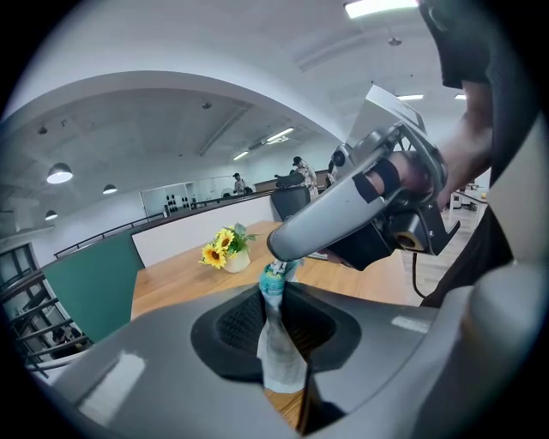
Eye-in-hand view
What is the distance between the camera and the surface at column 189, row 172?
4.74 metres.
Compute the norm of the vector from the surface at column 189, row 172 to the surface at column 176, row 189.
0.95 metres.
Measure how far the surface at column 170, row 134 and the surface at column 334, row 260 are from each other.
4.98 metres.
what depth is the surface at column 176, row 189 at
4.76 metres.
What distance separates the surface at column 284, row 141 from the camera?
4.89 metres.
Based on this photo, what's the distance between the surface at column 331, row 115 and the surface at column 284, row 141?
2.27 metres.
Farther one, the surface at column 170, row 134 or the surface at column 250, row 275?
The surface at column 170, row 134.
